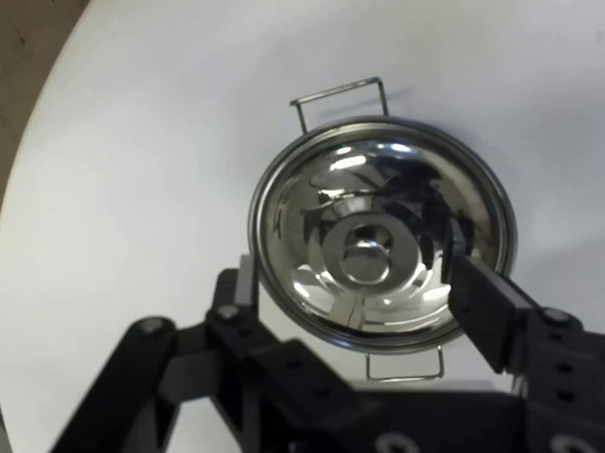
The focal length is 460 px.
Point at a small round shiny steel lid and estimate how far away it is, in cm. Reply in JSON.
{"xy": [346, 247], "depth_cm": 19.0}
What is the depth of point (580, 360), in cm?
9.7
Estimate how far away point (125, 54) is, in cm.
22.5
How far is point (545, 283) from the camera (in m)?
0.20
